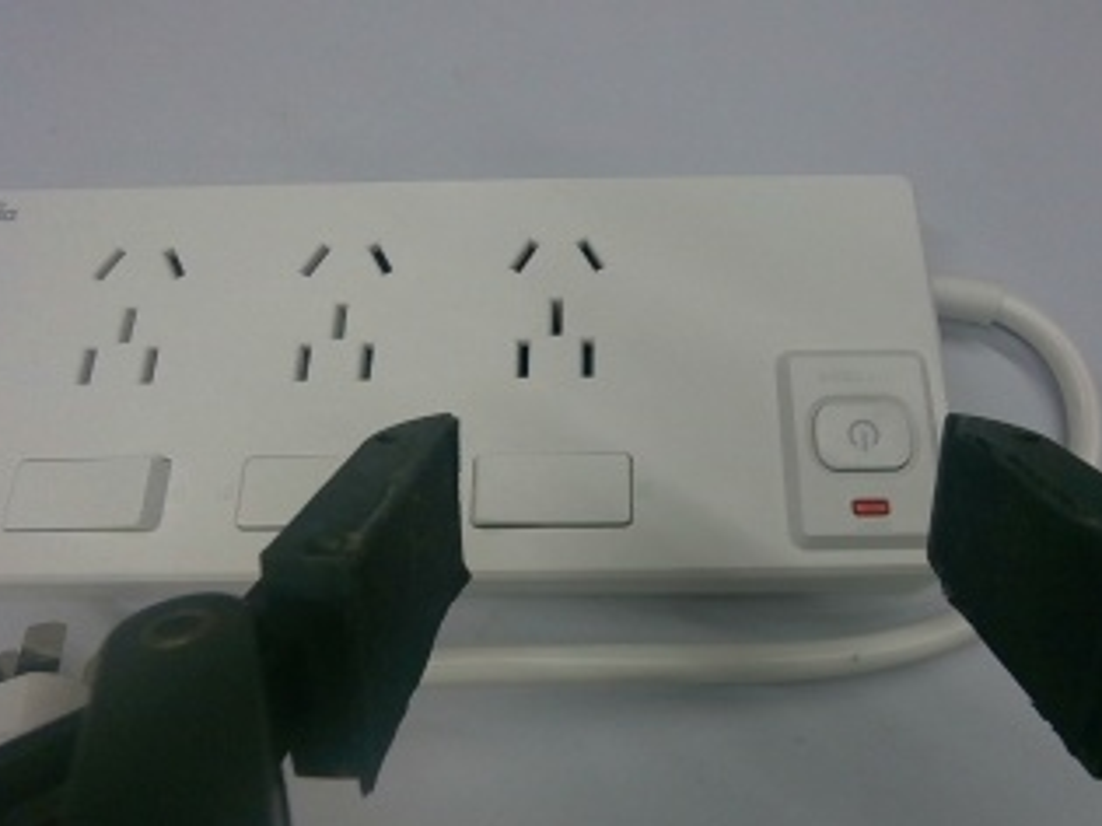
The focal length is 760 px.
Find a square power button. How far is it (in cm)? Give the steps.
Position in the image: (858, 432)
Opposite edges: (813, 434), (911, 434)
Apparent span = 911 − 813 = 98 px
True span ≈ 1.8 cm
Distance from the camera = focal length × true span / apparent span = 760 × 1.8 / 98 = 14.0 cm
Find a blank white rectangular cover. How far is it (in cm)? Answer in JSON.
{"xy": [554, 488], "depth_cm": 14.1}
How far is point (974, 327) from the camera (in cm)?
17.6
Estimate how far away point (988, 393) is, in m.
0.171
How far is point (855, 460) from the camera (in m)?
0.139
